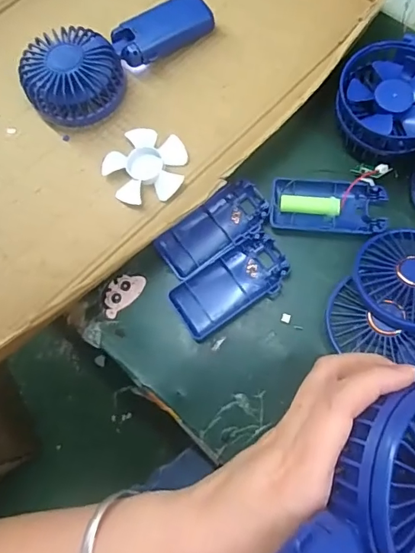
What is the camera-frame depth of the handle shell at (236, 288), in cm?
36.6
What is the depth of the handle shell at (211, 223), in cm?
38.0
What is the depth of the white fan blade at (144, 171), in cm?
40.5
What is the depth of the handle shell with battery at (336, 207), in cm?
38.3
